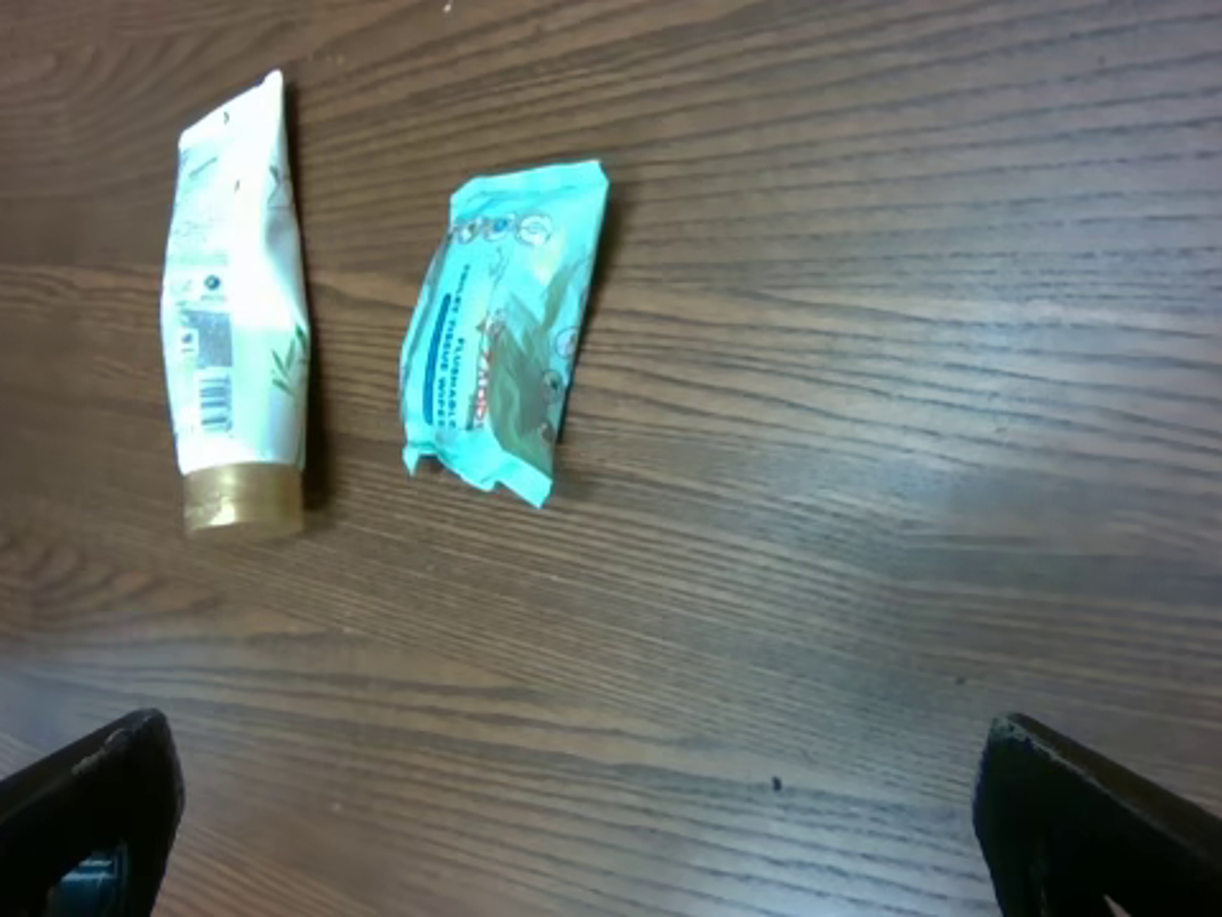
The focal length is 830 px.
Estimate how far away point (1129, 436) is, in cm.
24.3
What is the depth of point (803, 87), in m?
0.286
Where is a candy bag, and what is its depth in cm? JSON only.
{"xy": [487, 357], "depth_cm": 29.0}
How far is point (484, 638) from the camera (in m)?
0.344
